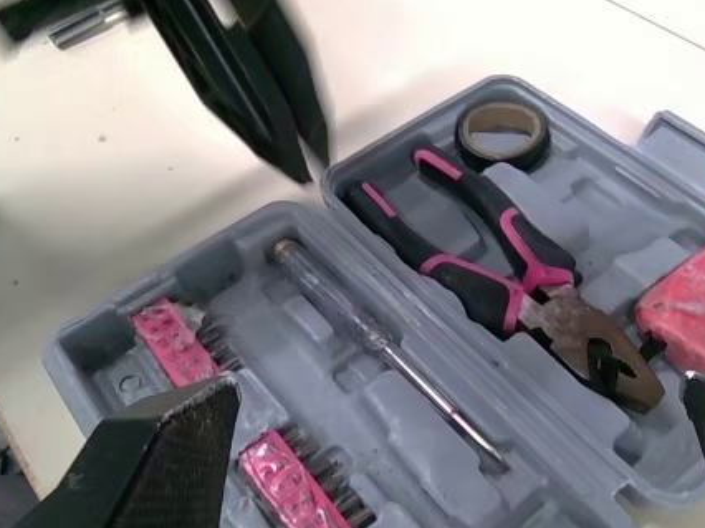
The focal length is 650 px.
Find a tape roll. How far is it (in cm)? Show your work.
Location: (487, 118)
Edges: (455, 134), (550, 137)
Span in pixels = √((550 − 455)² + (137 − 134)²) = 95 px
True span ≈ 4.4 cm
Distance from the camera = focal length × true span / span in pixels = 650 × 4.4 / 95 = 30.1 cm
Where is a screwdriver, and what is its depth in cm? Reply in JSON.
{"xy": [292, 255], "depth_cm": 27.0}
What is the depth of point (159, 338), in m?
0.248
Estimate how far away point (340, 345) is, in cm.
25.0
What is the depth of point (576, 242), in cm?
26.8
